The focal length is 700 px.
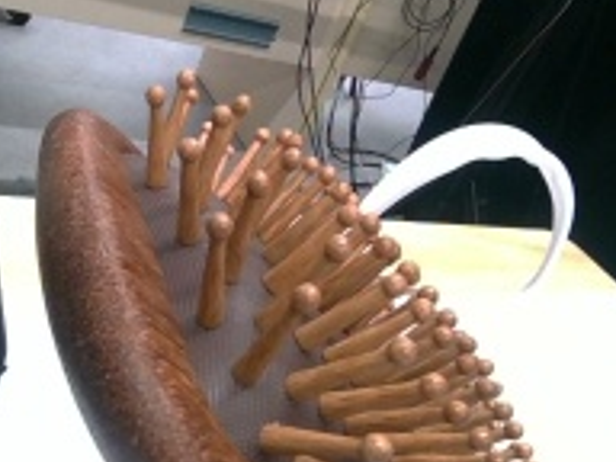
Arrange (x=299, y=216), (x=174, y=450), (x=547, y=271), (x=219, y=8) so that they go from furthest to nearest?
(x=219, y=8), (x=547, y=271), (x=299, y=216), (x=174, y=450)

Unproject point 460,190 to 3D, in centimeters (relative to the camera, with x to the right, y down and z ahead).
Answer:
(31.3, -8.5, 147.0)

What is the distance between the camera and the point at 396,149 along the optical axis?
194.5cm

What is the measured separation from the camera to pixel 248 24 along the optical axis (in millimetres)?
1441

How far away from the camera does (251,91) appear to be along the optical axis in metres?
1.815

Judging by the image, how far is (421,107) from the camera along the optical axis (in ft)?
6.364

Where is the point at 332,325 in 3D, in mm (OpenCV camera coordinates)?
(3, 11, 87)

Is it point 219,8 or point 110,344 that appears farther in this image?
point 219,8

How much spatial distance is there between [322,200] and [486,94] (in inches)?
53.55

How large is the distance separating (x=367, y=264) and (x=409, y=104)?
1881 millimetres

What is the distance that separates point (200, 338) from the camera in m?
0.080

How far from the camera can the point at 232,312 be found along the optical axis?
7.4 cm

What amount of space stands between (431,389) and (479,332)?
1.082ft

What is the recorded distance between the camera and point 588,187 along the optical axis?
1.472 m

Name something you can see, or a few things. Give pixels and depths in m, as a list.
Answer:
- brush [219,348]: 0.079 m

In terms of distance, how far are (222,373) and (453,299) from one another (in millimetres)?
358

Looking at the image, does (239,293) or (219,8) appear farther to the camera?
(219,8)

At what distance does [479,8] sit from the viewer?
4.213ft
